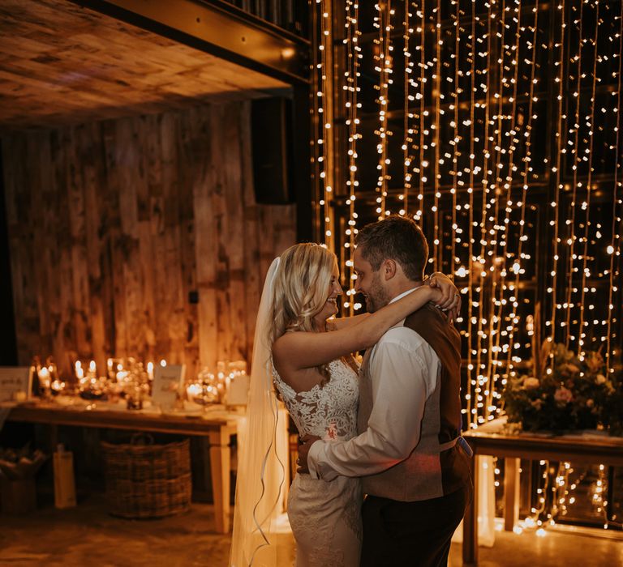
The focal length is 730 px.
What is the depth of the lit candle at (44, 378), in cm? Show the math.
Endpoints: (42, 367), (48, 387)
True size ≈ 15.1 cm
Size in pixels = √((48 − 42)² + (387 − 367)²) = 21 px
Depth = focal length × true size / size in pixels = 730 × 15.1 / 21 = 524.9 cm
